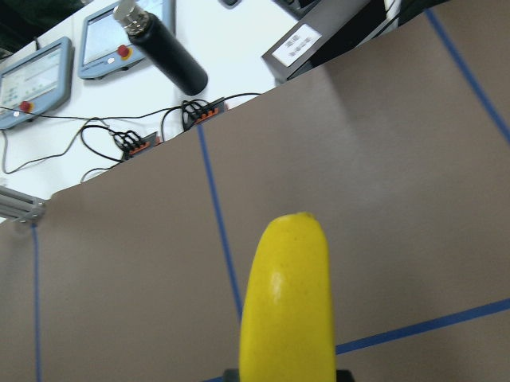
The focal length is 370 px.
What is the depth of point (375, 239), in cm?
46.4
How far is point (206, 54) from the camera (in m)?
0.837
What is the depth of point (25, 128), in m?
1.039
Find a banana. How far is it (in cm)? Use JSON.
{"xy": [288, 342], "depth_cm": 12.9}
